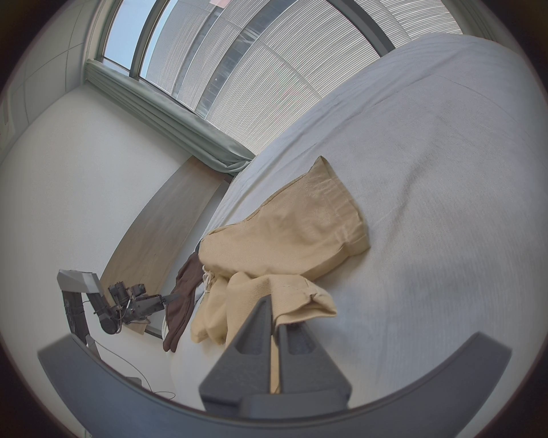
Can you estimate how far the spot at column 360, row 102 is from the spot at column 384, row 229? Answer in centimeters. 40.5 centimetres
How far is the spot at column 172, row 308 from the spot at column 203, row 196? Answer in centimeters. 92.7 centimetres
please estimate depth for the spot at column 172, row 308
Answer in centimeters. 47.9 centimetres
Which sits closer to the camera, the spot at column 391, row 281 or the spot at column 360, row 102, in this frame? The spot at column 391, row 281
